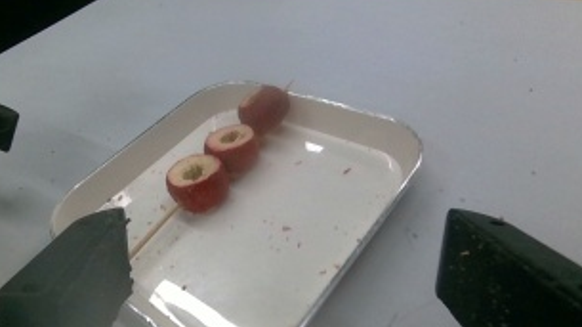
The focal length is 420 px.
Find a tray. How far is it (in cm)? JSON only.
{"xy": [239, 266], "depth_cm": 18.5}
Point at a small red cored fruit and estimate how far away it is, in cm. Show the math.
Pixel: (197, 178)
Endpoints: (166, 184), (228, 184)
Span in the image = 228 − 166 = 62 px
Real span ≈ 3.0 cm
Distance from the camera = focal length × real span / span in the image = 420 × 3.0 / 62 = 20.3 cm
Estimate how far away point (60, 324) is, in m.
0.063
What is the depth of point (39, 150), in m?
0.299
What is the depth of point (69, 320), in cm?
6.6
